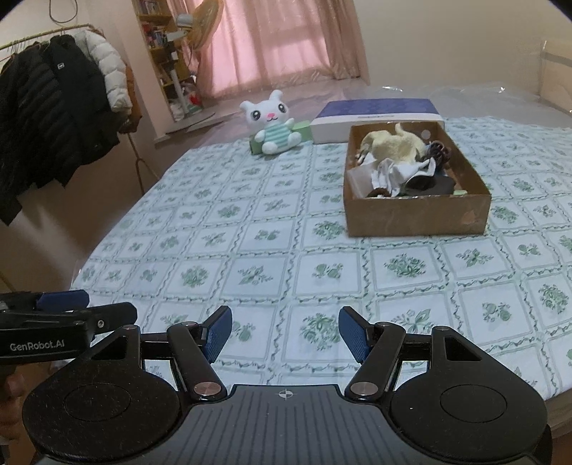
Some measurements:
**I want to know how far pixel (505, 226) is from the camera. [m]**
0.301

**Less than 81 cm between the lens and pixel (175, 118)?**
Nope

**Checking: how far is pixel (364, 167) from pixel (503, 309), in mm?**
324

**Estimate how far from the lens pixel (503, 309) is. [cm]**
21.8

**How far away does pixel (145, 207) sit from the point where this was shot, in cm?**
62.8

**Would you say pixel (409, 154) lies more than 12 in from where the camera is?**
Yep

